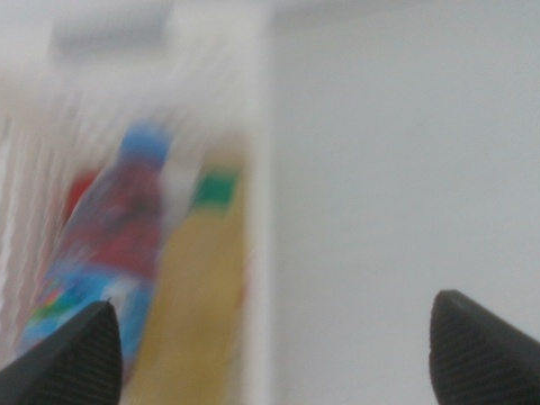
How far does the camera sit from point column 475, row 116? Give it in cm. 41.1 cm from the camera.
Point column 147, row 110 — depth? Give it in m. 0.377 m.
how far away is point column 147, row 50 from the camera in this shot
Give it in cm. I'd say 32.6 cm.
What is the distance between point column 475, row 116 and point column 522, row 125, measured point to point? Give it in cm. approx 3.5 cm
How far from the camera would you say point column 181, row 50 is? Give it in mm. 323 mm, roughly.
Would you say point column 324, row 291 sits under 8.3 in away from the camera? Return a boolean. False
